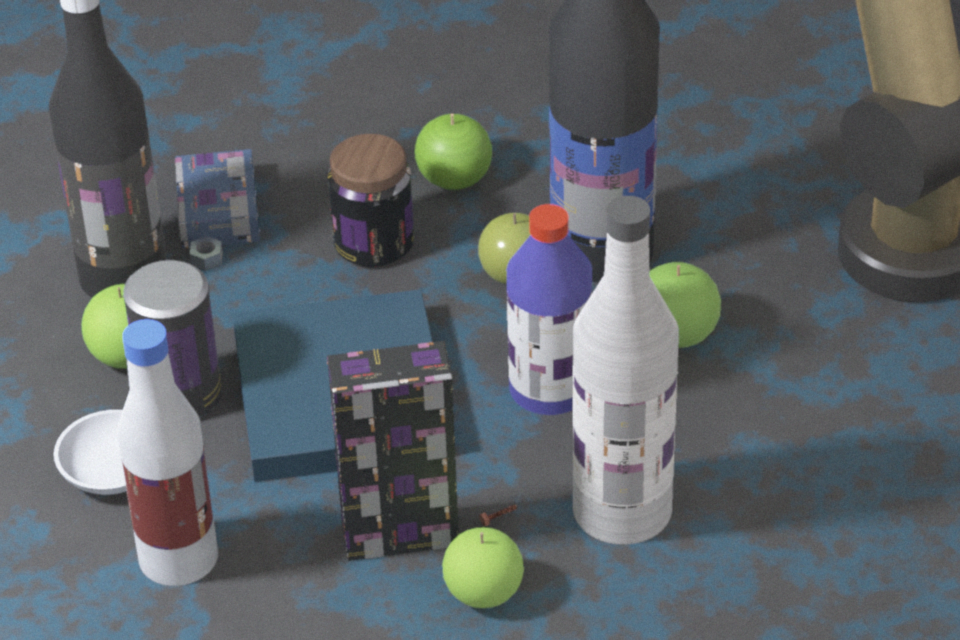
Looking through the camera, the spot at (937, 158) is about 2.05 m away.
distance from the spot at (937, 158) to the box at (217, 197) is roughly 0.62 m
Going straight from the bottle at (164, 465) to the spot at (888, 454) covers 0.57 m.
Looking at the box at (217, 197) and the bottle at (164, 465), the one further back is the box.
